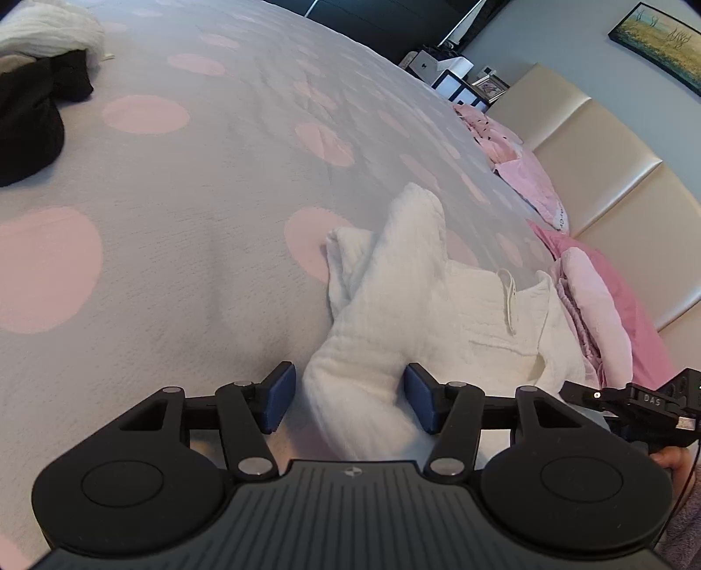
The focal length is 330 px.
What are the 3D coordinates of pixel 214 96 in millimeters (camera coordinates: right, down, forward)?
(-132, -186, 250)

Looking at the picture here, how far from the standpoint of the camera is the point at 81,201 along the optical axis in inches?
4.88

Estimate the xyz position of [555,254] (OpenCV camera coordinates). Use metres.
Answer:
(0.491, -0.095, 0.690)

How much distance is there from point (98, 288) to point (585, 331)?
532mm

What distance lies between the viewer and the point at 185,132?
0.656ft

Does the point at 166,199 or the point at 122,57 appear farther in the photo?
the point at 122,57

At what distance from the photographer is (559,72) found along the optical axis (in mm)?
1179

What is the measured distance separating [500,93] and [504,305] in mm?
1783

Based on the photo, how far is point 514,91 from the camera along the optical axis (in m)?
1.32

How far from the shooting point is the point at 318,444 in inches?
5.27

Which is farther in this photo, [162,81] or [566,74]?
[566,74]

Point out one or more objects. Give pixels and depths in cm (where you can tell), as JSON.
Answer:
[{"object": "white textured garment", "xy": [394, 297]}, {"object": "beige headboard", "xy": [613, 167], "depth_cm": 87.7}]

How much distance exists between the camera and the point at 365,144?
376mm

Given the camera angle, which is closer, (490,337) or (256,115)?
(490,337)

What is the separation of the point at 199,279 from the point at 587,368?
0.44 m

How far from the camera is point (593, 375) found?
0.33 metres

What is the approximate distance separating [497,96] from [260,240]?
6.025 ft

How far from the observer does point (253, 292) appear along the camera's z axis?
0.16 meters
